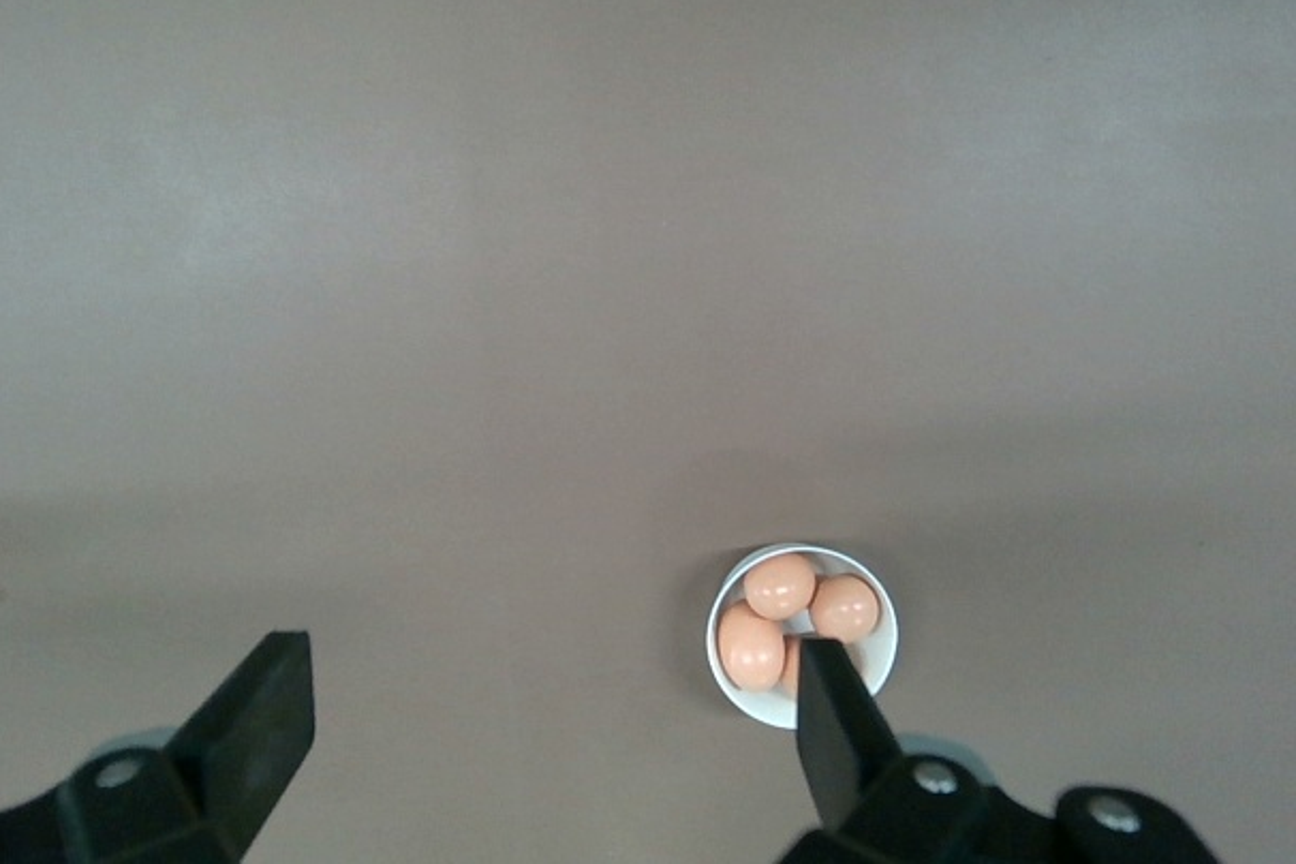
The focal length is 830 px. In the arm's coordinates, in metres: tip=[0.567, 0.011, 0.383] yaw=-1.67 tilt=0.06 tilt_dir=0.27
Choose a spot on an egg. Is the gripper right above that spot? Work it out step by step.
Egg: pixel (779, 584)
Spot straight below the gripper: (607, 407)
Offset right in the image ≈ 0.105 m
Offset up in the image ≈ -0.104 m
Image right, in the arm's axes = (cos(yaw), sin(yaw)) = (cos(-1.67), sin(-1.67)) = (-0.099, -0.995)
Image up, in the arm's axes = (-sin(yaw), cos(yaw)) = (0.995, -0.099)
Move = offset right · image right + offset up · image up = 0.105 · (-0.099, -0.995) + (-0.104) · (0.995, -0.099) = (-0.114, -0.094) m
New position = tip + move = (0.567, 0.011) + (-0.114, -0.094) = (0.453, -0.083) m
Distance to move = √((-0.114)² + (-0.094)²) = 0.148 m
Lined up (within 0.02 m)? 0.148 ≥ 0.02, so no
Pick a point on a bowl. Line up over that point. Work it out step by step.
Bowl: pixel (875, 651)
Spot straight below the gripper: (607, 407)
Offset right in the image ≈ 0.167 m
Offset up in the image ≈ -0.150 m
Image right, in the arm's axes = (cos(yaw), sin(yaw)) = (cos(-1.67), sin(-1.67)) = (-0.099, -0.995)
Image up, in the arm's axes = (-sin(yaw), cos(yaw)) = (0.995, -0.099)
Move = offset right · image right + offset up · image up = 0.167 · (-0.099, -0.995) + (-0.150) · (0.995, -0.099) = (-0.166, -0.151) m
New position = tip + move = (0.567, 0.011) + (-0.166, -0.151) = (0.401, -0.140) m
Distance to move = √((-0.166)² + (-0.151)²) = 0.224 m
Lined up before moving (within 0.02 m)? 0.224 ≥ 0.02, so no
